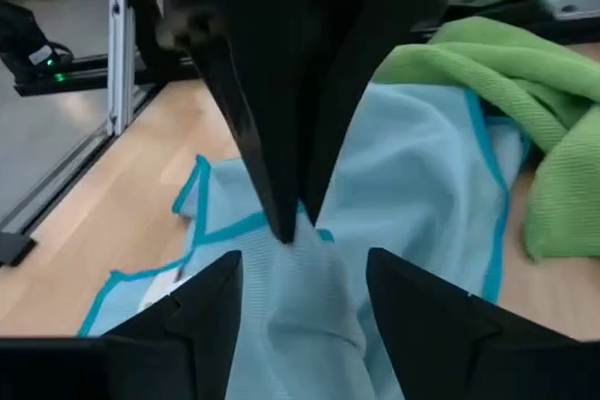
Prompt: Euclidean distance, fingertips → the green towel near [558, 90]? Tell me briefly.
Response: The green towel is 20.0 cm away.

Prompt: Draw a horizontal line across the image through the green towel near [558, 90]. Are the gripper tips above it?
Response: No.

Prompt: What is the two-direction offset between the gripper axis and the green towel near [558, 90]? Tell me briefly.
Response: You'd move 15.5 cm right and 4.4 cm up.

